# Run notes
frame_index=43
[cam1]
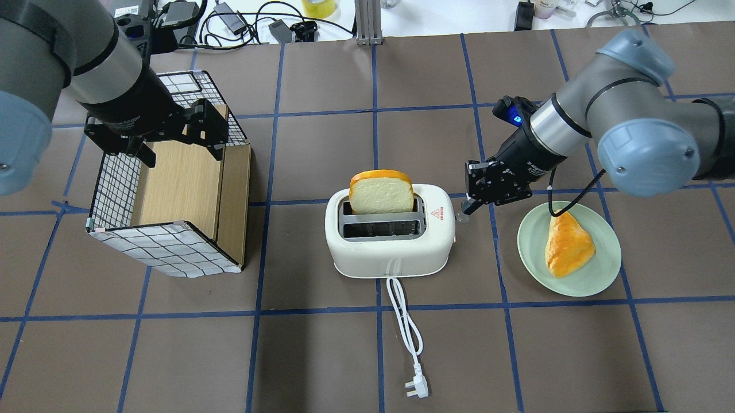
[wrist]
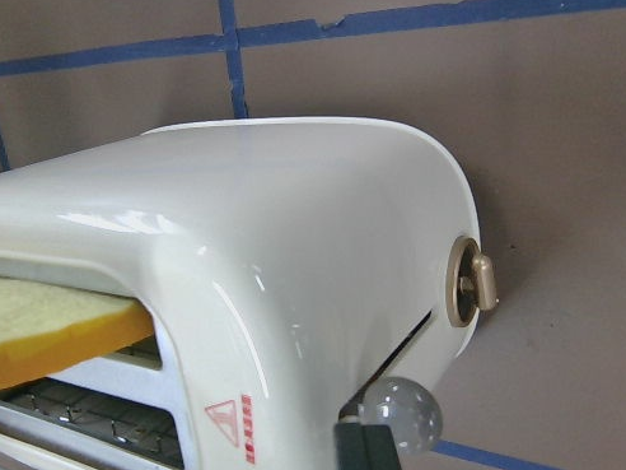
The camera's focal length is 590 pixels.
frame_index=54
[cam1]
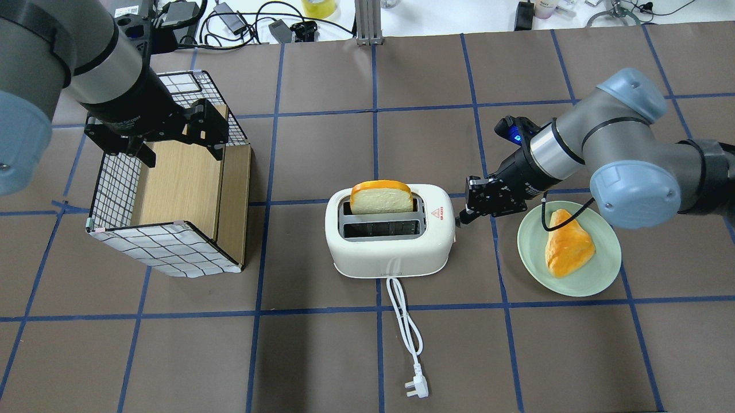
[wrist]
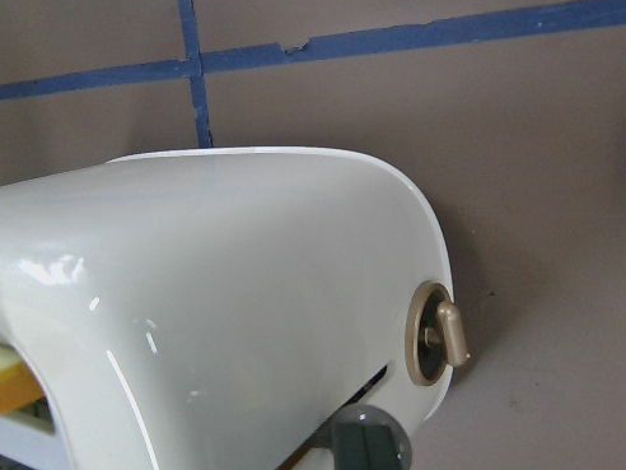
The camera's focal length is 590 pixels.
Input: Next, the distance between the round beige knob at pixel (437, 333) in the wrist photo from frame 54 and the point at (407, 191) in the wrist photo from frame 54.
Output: The distance from the round beige knob at pixel (437, 333) in the wrist photo from frame 54 to the point at (407, 191) in the wrist photo from frame 54 is 57 millimeters.
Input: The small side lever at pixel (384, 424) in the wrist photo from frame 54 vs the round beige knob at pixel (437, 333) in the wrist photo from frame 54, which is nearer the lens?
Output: Of the small side lever at pixel (384, 424) in the wrist photo from frame 54 and the round beige knob at pixel (437, 333) in the wrist photo from frame 54, the lower depth value goes to the small side lever.
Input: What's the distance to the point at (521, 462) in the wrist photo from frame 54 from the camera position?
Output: The point at (521, 462) in the wrist photo from frame 54 is at a depth of 267 millimeters.
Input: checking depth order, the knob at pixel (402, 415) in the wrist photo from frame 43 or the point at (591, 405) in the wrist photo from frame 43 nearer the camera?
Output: Between the knob at pixel (402, 415) in the wrist photo from frame 43 and the point at (591, 405) in the wrist photo from frame 43, the lens is nearest to the knob at pixel (402, 415) in the wrist photo from frame 43.
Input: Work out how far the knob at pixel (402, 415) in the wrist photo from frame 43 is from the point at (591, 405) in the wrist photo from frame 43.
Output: Measured point to point, the knob at pixel (402, 415) in the wrist photo from frame 43 and the point at (591, 405) in the wrist photo from frame 43 are 170 millimeters apart.
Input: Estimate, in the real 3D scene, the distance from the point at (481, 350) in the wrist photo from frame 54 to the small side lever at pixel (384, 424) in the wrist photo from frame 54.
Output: In the real scene, the point at (481, 350) in the wrist photo from frame 54 and the small side lever at pixel (384, 424) in the wrist photo from frame 54 are separated by 123 millimeters, point to point.
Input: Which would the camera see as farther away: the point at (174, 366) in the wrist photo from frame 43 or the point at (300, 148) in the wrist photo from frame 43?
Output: Comparing the point at (300, 148) in the wrist photo from frame 43 and the point at (174, 366) in the wrist photo from frame 43, the more distant object is the point at (300, 148) in the wrist photo from frame 43.
